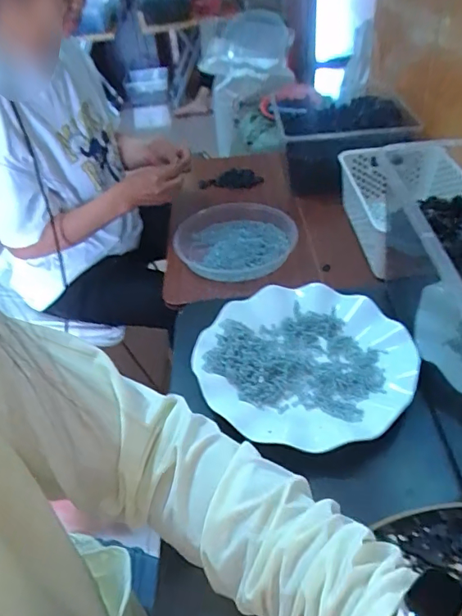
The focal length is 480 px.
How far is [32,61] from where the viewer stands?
90.2 centimetres

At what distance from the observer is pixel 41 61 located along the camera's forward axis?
2.956ft

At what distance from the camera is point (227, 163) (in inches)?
53.61

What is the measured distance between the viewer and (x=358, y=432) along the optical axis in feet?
1.20

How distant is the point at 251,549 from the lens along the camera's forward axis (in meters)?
0.25

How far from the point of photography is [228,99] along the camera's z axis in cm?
187.0

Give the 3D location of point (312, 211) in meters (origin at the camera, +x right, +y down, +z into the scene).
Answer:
(0.184, -0.217, 1.087)

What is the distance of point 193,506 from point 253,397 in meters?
0.14

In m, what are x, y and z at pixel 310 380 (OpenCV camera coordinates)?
(0.070, 0.064, 0.424)

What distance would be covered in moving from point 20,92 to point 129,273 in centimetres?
42.8

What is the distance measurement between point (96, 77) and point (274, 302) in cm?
84.3

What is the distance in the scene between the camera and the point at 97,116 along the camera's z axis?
3.555 ft

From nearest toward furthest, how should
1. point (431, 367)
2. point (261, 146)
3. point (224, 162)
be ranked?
point (431, 367)
point (224, 162)
point (261, 146)

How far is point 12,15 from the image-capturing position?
34.78 inches

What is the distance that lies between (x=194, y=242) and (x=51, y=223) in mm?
282

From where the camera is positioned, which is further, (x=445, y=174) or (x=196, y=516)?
(x=445, y=174)

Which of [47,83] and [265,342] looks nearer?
[265,342]

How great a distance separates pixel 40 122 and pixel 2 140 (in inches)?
4.22

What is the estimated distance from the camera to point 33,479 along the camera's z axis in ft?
0.80

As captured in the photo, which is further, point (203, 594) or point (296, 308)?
point (296, 308)

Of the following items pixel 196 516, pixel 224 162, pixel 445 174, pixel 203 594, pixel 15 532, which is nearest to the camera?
pixel 15 532

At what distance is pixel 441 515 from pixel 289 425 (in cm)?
12.4

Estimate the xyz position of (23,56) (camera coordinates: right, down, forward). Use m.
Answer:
(-0.390, -0.473, 0.903)
